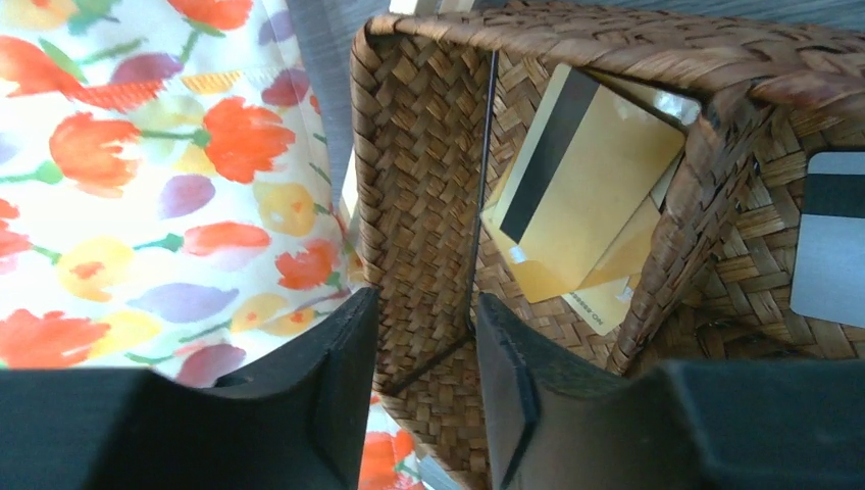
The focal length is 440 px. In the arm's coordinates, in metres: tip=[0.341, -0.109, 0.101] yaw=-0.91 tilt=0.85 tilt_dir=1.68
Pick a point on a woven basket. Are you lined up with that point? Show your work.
Woven basket: at (773, 76)
Spot straight below the gripper: (552, 228)
Gap right in the image ≈ 0.076 m
Gap up in the image ≈ 0.076 m
Image right, in the arm's axes = (cos(yaw), sin(yaw)) = (cos(-0.91), sin(-0.91)) = (0.614, -0.790)
Image up, in the arm's axes = (-sin(yaw), cos(yaw)) = (0.790, 0.614)
Move = gap right × image right + gap up × image up = 0.076 × (0.614, -0.790) + 0.076 × (0.790, 0.614) = (0.107, -0.013) m
New position = tip + move = (0.341, -0.109) + (0.107, -0.013) = (0.448, -0.122) m
Length of the move = √(0.107² + (-0.013)²) = 0.108 m
Lined up (within 0.02 m)? 0.108 ≥ 0.02, so no
